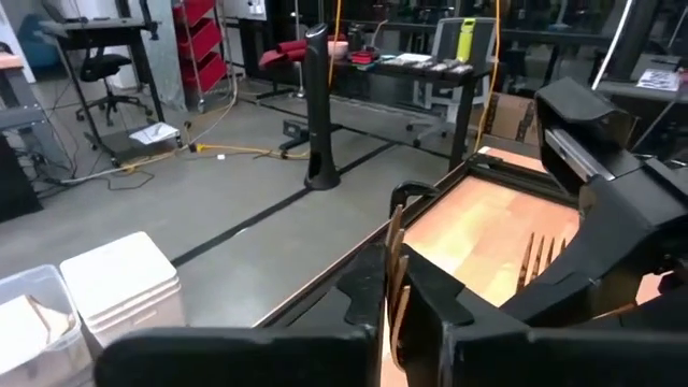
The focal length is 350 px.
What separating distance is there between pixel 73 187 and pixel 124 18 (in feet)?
4.29

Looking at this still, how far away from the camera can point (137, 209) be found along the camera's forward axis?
2.31 meters

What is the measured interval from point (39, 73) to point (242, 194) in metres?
3.21

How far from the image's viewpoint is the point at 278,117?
12.773 ft

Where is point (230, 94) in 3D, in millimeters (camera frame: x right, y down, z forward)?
(-1474, -1305, 4386)

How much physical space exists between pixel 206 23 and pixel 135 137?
5.032ft

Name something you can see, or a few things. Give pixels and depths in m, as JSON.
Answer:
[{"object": "office chair", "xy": [102, 70], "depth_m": 3.130}]

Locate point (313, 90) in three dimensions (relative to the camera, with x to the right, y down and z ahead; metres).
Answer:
(-0.216, -0.682, 2.228)

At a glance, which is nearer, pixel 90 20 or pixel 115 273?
pixel 115 273

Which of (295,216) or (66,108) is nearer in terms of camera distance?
(295,216)

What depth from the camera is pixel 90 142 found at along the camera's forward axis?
3.18 metres

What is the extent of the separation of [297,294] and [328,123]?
206.0cm

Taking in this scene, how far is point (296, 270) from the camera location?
70.98 inches

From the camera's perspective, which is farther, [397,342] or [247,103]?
[247,103]

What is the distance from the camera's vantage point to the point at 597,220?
0.13 metres

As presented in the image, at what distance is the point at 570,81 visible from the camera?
16.2cm

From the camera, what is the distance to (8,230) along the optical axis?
2.11m

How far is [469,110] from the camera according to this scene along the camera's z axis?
2.28 meters
